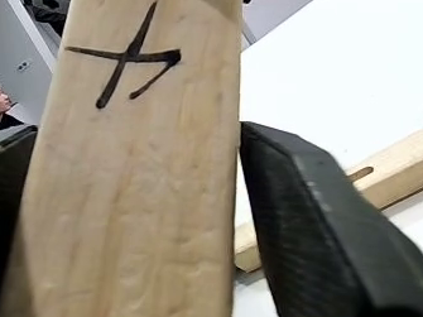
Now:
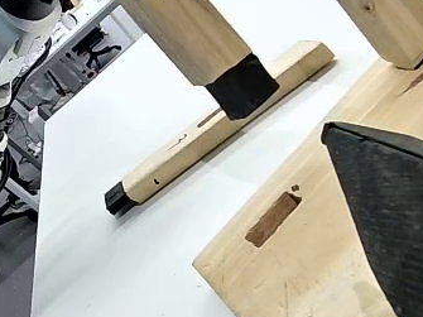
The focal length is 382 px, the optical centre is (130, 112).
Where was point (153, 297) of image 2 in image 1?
out of view
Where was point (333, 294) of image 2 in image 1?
out of view
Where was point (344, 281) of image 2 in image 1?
out of view
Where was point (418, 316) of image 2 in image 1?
on the gripper
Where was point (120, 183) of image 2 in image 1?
hidden
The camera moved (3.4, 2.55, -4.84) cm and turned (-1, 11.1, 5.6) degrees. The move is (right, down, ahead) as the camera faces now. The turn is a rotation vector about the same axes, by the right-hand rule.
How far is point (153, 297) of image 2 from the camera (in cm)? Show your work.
Match in image 1: out of view, so can't triangulate
Depth by eye ≈ 26.4 cm
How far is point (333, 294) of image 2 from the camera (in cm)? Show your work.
Match in image 1: out of view, so can't triangulate
Depth by eye ≈ 16.0 cm
